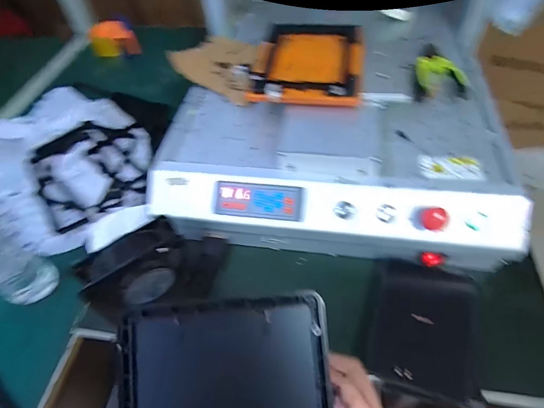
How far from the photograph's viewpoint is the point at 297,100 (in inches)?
18.25

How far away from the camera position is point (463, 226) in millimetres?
393

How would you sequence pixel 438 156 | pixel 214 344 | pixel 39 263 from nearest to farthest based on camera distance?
pixel 214 344
pixel 438 156
pixel 39 263

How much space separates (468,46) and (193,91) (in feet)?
1.580

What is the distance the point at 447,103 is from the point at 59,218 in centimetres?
62.1

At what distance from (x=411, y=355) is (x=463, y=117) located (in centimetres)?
32.5

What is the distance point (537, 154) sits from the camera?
1.541 m

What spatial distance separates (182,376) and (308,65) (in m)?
0.436

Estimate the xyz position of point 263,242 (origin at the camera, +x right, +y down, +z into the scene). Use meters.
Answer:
(-0.012, 0.054, 0.487)

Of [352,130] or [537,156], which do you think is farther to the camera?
[537,156]

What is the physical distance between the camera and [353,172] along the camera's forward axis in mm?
413

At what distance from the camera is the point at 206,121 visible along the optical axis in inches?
20.04

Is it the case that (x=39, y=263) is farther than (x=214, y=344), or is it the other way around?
(x=39, y=263)

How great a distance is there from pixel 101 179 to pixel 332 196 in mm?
395

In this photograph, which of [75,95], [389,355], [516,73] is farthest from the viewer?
[516,73]

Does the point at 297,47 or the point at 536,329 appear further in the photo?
the point at 297,47

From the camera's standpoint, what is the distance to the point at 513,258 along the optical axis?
1.299ft

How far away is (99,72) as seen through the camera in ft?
2.962

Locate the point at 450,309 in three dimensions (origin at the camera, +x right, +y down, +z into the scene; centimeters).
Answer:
(21.0, 12.4, 40.2)

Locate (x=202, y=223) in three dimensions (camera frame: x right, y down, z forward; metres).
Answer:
(-0.089, 0.025, 0.436)

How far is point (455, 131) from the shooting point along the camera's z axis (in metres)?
0.465

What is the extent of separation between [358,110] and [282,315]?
0.329 meters

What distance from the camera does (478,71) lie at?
1.713ft
